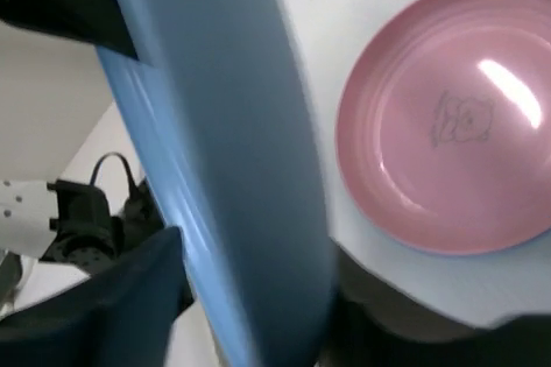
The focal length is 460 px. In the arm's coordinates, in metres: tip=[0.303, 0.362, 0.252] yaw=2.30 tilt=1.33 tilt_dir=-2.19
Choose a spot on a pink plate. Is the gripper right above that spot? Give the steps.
Pink plate: pixel (480, 121)
Spot straight below the gripper: (482, 298)
Gap right in the image: about 0.021 m
Gap up in the image: about 0.124 m
Image right, in the arm's axes = (cos(yaw), sin(yaw)) = (cos(2.30), sin(2.30)) = (-0.666, 0.746)
Image up, in the arm's axes = (-sin(yaw), cos(yaw)) = (-0.746, -0.666)
Move = gap right * image right + gap up * image up = 0.021 * (-0.666, 0.746) + 0.124 * (-0.746, -0.666) = (-0.106, -0.067) m
New position = tip + move = (0.303, 0.362) + (-0.106, -0.067) = (0.197, 0.295) m
Distance to move = sqrt((-0.106)^2 + (-0.067)^2) = 0.125 m
Lined up (within 0.02 m)? 0.125 >= 0.02, so no
